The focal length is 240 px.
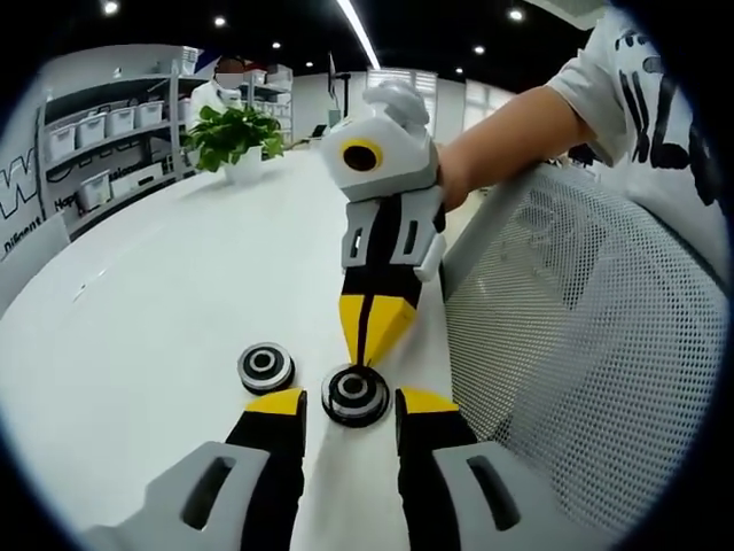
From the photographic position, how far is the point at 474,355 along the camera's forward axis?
20.7cm

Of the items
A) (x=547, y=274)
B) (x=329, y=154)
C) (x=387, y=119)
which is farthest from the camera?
(x=547, y=274)

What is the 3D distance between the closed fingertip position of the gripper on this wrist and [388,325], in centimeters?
4.4

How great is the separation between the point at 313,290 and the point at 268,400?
6.90 inches

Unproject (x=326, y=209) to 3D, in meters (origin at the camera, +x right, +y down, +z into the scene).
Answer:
(-0.072, -0.145, 0.480)

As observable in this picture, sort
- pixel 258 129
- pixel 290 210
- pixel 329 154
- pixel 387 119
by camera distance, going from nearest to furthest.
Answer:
pixel 387 119 → pixel 329 154 → pixel 290 210 → pixel 258 129

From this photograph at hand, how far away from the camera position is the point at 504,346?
0.19m

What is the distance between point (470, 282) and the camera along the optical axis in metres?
0.27

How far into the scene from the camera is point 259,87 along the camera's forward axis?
257.8cm

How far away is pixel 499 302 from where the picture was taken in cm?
21.5

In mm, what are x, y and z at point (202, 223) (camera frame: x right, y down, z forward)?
(-336, -121, 425)

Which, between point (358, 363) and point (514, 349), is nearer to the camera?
point (358, 363)

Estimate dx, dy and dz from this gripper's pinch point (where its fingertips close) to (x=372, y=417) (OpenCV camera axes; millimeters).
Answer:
(4, 31, 26)

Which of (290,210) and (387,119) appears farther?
(290,210)

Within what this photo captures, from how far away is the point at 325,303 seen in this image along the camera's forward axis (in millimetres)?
246

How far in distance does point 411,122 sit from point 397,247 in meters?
0.09

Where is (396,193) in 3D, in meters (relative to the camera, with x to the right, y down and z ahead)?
(0.026, -0.066, 0.175)

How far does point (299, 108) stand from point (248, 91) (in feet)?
7.62

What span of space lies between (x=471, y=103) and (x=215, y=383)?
230.87 inches

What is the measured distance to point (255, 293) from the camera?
9.91 inches

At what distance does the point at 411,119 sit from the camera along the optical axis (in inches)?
5.49

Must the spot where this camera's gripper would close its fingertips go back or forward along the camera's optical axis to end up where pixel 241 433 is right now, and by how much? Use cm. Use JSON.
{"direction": "back", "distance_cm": 4.8}

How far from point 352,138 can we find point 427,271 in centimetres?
9.7

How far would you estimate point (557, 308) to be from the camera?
0.15 metres

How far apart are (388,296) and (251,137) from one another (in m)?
0.78

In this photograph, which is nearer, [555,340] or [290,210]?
[555,340]

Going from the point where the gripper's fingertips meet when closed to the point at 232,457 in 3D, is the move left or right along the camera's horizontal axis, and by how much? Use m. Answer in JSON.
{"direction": "left", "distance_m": 0.042}
